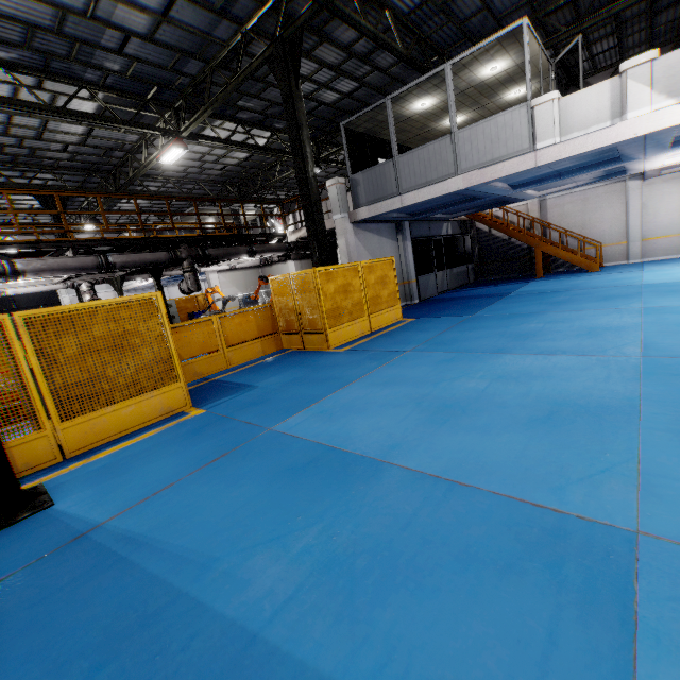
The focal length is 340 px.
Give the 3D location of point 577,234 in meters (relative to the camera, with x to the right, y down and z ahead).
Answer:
(12.44, -5.54, 17.81)

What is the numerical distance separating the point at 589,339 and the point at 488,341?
5.85 feet

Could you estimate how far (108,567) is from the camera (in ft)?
9.13

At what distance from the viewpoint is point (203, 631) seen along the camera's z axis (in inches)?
83.2

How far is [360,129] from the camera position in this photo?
1282 centimetres

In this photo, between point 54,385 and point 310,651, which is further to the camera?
point 54,385

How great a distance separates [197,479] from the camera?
3.90 m

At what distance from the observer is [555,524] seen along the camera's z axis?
2441 mm

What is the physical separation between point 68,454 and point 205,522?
3.51 metres

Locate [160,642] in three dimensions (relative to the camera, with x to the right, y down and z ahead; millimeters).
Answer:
(-1102, 1861, 2094)

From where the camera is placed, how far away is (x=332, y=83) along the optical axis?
13.2 meters

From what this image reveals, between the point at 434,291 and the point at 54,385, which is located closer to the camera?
the point at 54,385

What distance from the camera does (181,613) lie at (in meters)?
2.26

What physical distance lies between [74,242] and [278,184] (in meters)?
18.3

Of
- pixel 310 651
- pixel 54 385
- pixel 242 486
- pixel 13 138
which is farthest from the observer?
pixel 13 138

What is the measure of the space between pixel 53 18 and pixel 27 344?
8.99m

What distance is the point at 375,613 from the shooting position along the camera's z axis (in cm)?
204

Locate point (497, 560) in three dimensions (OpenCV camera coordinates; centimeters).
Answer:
(104, 145, 224)

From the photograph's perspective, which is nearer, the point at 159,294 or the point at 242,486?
the point at 242,486

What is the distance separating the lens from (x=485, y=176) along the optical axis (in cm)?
963

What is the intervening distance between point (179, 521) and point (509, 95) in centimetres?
1573

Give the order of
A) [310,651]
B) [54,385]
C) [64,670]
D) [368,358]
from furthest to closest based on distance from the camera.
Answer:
[368,358] > [54,385] > [64,670] > [310,651]

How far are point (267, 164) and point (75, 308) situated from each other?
1835 cm
